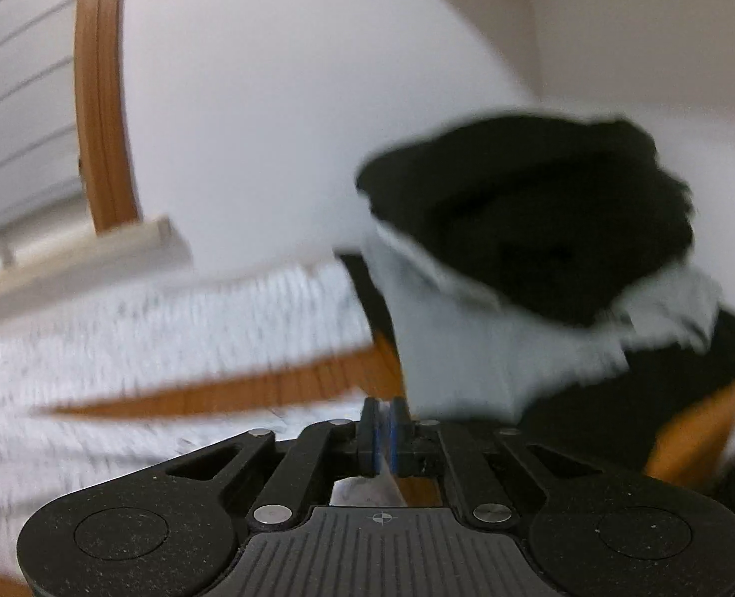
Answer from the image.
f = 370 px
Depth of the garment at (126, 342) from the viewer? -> around 34.2 cm
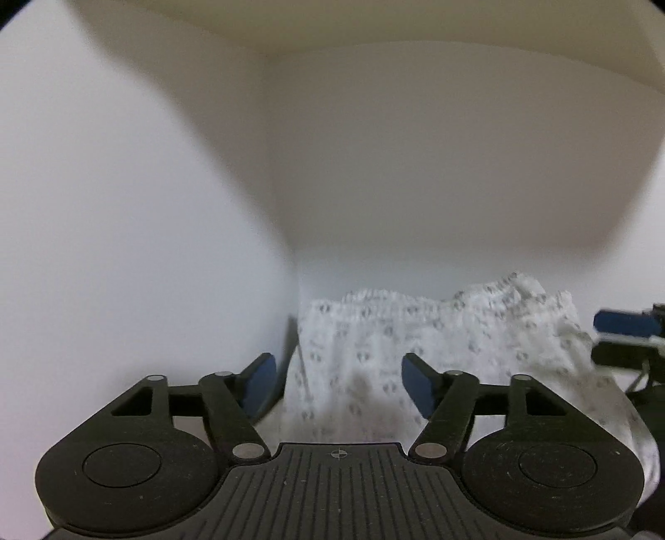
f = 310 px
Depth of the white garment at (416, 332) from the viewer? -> around 22.3 cm
